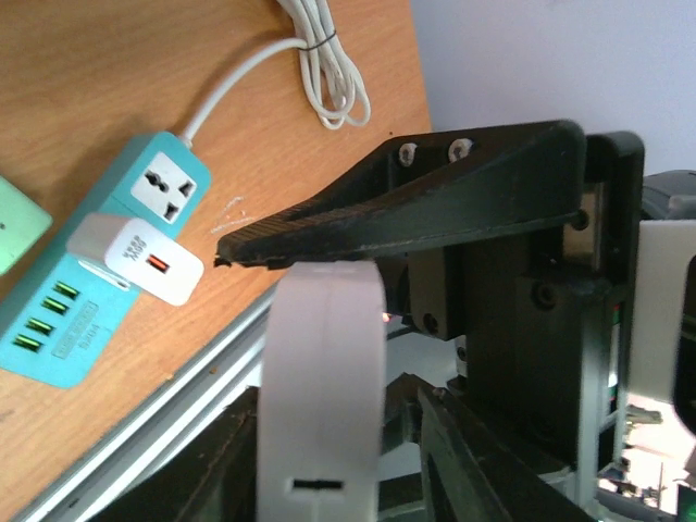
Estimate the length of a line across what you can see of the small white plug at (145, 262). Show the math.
Actual size ~ 7.0 cm
Endpoints: (80, 223), (193, 291)
Apparent size = sqrt((193 - 80)**2 + (291 - 223)**2) = 132 px
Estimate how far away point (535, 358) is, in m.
0.122
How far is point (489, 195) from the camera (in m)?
0.092
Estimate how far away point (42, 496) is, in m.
0.255
